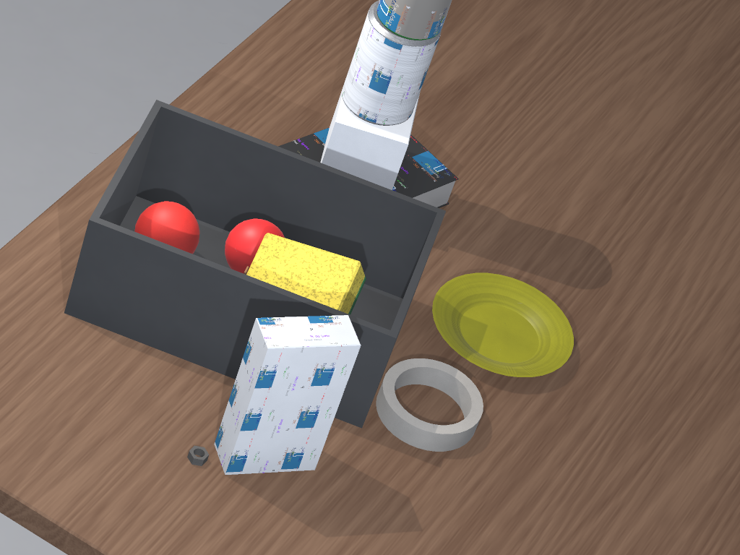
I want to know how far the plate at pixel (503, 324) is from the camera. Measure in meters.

2.74m

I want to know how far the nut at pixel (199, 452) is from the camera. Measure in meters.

2.50m

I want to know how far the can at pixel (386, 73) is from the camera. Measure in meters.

2.69m

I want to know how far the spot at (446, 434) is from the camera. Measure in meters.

2.57m

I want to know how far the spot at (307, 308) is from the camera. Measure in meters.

2.51m

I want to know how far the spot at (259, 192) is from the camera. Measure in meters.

2.69m

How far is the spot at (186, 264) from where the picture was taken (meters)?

2.51m

